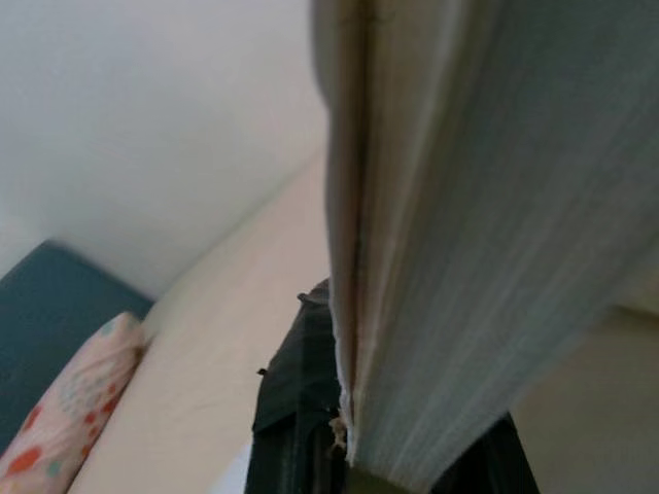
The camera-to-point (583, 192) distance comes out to 7.3 centimetres.
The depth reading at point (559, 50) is 7.5 centimetres.
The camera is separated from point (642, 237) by 7.4 centimetres.
